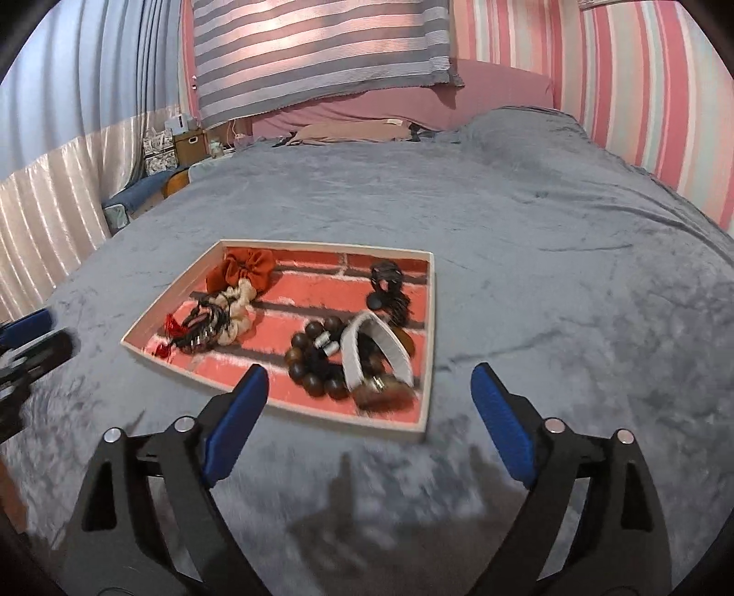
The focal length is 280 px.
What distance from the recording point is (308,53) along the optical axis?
48.81 inches

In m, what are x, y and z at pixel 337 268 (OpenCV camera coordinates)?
(-0.041, -0.032, 0.391)

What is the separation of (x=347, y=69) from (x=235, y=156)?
2.753 ft

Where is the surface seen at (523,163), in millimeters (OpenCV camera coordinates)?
(468, -384, 696)

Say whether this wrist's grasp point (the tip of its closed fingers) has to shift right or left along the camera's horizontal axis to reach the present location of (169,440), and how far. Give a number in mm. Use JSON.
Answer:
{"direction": "left", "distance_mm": 60}

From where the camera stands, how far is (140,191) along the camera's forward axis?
4.222 ft

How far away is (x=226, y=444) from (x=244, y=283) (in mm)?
255

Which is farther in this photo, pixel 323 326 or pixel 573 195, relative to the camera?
pixel 573 195

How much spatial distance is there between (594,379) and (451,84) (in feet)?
5.51

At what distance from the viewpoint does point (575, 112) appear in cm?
105.0

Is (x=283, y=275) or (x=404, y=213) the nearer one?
(x=283, y=275)

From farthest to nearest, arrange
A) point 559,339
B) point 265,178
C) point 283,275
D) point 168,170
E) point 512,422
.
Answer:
1. point 168,170
2. point 265,178
3. point 283,275
4. point 559,339
5. point 512,422

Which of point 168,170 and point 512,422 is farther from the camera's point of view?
point 168,170

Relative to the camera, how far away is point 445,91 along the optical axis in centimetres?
133.4

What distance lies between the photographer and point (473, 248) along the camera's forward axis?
424 mm

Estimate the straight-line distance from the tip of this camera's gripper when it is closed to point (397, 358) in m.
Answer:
0.12

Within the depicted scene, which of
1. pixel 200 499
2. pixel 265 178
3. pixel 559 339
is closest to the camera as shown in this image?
pixel 200 499

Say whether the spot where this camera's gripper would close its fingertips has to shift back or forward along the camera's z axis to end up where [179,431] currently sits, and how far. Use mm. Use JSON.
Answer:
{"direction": "back", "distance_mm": 65}

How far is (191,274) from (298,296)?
172 mm

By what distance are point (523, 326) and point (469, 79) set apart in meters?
1.71

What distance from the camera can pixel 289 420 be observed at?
0.678 feet

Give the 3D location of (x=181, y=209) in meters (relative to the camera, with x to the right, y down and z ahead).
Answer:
(-0.543, -0.241, 0.677)

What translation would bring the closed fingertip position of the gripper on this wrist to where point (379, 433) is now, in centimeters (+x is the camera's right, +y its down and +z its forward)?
(0.8, 6.5, 5.7)

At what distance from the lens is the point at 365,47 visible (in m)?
1.21

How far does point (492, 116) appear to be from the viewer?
45.97 inches

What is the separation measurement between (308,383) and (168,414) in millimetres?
148

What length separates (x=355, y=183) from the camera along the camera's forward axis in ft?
2.30
